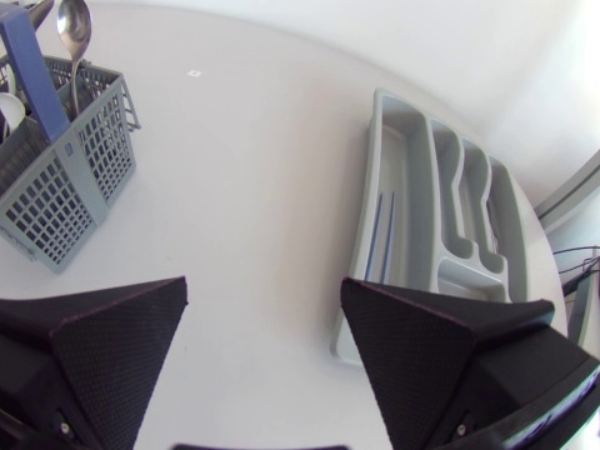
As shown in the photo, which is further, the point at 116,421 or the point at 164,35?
the point at 164,35

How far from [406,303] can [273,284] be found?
0.627 ft

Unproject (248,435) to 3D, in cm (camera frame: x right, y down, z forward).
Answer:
(-3.6, 17.0, 18.0)

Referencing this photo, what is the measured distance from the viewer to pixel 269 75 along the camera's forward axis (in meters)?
0.409

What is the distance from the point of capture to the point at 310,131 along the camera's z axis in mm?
364

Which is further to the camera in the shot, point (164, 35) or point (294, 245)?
point (164, 35)

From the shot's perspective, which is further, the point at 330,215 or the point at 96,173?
the point at 330,215

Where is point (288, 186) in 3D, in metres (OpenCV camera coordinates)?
(-0.013, -0.041, 0.308)

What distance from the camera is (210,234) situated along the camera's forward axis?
0.255m

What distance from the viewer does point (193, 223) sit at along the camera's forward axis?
25.4 cm

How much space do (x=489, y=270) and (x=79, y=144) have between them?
44.5 cm

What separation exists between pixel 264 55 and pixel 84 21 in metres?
0.355

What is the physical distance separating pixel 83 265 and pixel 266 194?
0.649 ft

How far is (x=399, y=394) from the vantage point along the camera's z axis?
0.068 m

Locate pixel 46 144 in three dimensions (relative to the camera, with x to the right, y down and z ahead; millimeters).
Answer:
(-181, -57, 138)

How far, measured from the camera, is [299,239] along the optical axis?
0.281m

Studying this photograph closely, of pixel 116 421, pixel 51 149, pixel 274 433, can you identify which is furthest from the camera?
pixel 274 433

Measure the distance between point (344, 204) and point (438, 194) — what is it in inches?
4.41

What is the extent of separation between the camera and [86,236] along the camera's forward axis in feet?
0.672

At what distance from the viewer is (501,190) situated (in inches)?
15.75

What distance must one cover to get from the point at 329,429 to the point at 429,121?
401 millimetres

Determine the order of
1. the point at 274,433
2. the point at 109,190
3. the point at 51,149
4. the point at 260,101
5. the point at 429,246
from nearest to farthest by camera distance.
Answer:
the point at 51,149
the point at 274,433
the point at 109,190
the point at 429,246
the point at 260,101

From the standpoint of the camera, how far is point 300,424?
19.6 cm
